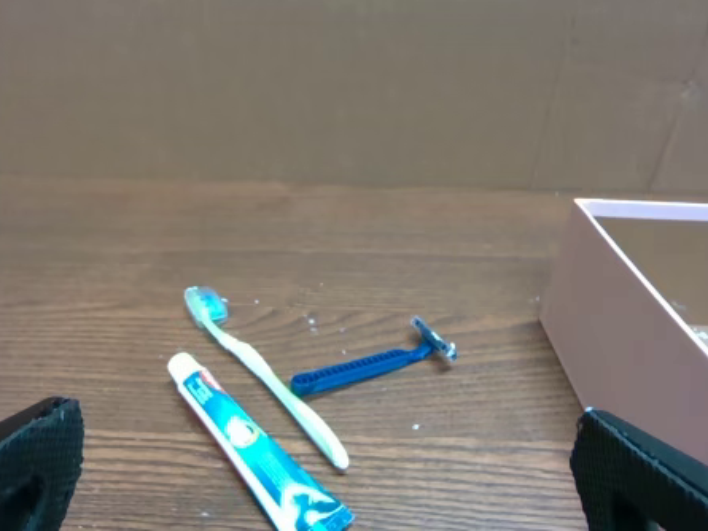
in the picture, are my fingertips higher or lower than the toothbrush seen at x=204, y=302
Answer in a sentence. The fingertips are lower in the picture.
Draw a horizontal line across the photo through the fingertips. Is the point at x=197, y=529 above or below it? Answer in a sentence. In the photo, the point at x=197, y=529 is below the fingertips.
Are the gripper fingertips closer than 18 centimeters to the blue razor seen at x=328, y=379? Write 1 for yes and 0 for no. 0
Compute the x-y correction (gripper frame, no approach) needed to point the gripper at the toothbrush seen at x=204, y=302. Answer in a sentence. Go 9.0 centimeters to the left and 13.5 centimeters down.
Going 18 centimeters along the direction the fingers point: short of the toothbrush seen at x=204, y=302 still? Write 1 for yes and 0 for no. 1
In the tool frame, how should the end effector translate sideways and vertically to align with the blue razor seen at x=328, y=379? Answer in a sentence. The sideways and vertical offset from the gripper's axis to the blue razor seen at x=328, y=379 is 0.2 centimeters to the right and 14.6 centimeters down.
